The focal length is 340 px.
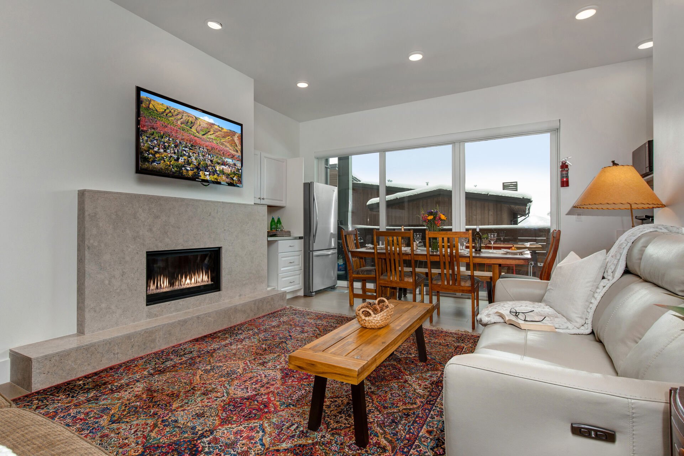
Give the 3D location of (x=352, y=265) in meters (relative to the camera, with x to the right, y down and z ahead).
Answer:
(0.14, 0.48, 4.34)

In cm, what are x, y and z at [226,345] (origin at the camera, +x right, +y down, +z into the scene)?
(-99, 101, 294)

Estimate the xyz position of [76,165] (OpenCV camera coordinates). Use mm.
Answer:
(-2029, -477, 2617)

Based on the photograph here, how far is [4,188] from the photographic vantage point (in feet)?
7.38

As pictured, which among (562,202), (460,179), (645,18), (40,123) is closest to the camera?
(40,123)

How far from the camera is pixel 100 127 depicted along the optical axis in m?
2.78

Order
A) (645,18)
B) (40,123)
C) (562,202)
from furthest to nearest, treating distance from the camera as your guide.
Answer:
(562,202) → (645,18) → (40,123)

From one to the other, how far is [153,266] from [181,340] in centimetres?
70

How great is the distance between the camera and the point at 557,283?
218cm

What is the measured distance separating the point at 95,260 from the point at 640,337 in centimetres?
325

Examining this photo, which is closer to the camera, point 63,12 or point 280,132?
point 63,12

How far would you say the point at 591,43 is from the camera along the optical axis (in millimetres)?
3467

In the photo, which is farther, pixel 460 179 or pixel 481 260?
pixel 460 179

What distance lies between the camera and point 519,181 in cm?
455

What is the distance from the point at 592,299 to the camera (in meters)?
1.89

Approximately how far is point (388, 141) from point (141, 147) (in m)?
3.47

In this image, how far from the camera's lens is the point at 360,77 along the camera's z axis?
4.29m

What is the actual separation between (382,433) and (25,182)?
2.78 meters

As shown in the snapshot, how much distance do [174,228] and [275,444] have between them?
226 cm

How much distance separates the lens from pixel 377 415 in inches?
72.4

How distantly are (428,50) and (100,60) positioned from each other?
303cm

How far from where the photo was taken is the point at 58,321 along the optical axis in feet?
8.23

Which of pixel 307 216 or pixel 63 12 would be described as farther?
pixel 307 216
